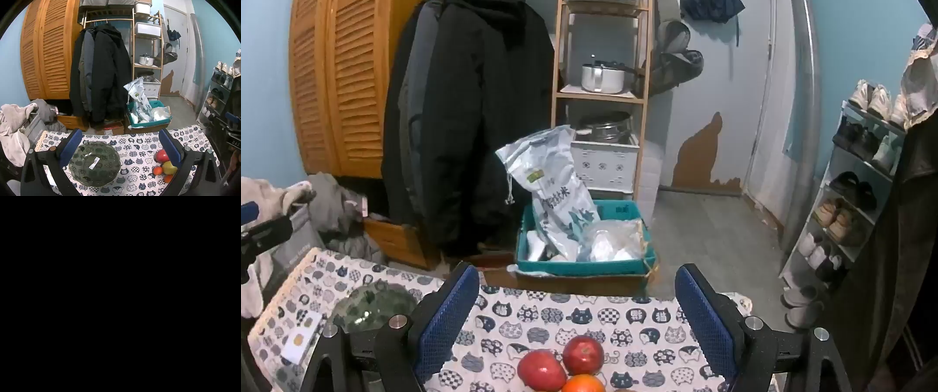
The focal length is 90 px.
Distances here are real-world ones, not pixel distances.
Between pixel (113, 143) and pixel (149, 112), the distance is 15.7 in.
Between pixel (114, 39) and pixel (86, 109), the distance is 23.9 in.
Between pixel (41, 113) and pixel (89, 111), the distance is 18.3 in.
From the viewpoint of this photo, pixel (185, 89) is 65.2 in away.
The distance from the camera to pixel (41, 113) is 23.7 in.
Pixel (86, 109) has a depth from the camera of 27.9 in.
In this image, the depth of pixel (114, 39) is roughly 24.1 in.
